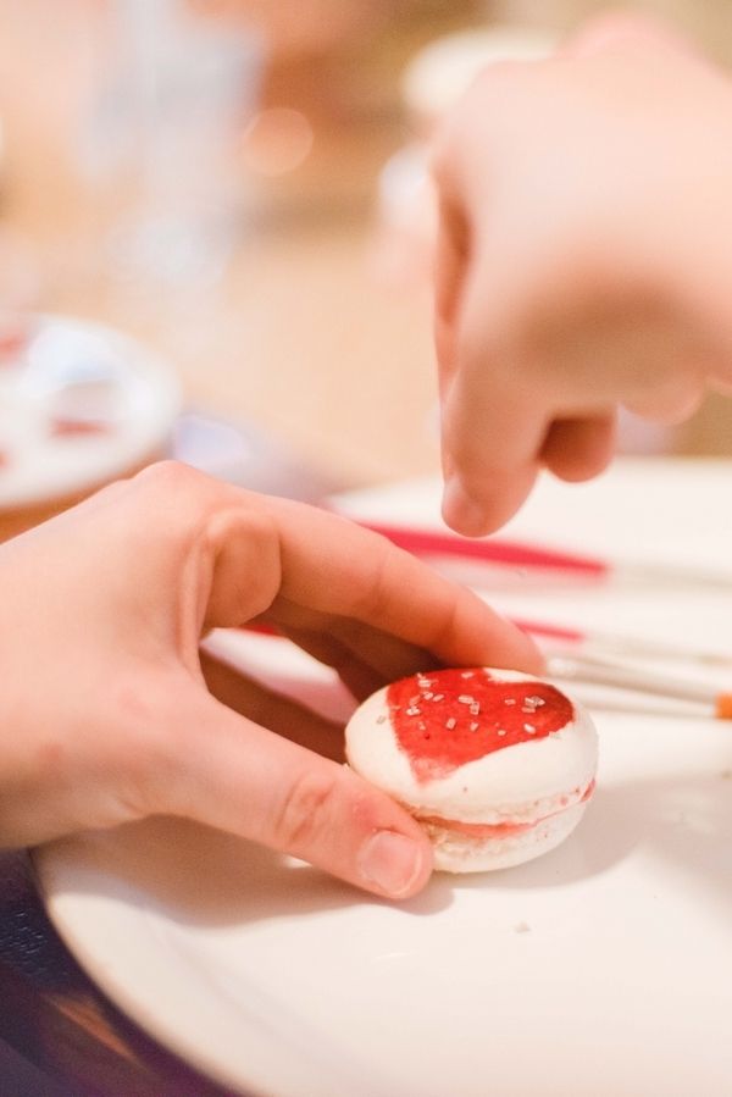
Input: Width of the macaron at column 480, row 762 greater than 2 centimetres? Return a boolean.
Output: True
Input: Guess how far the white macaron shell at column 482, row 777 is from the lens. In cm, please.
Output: 36.0 centimetres.
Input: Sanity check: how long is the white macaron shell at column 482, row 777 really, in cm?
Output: 4.3 centimetres.
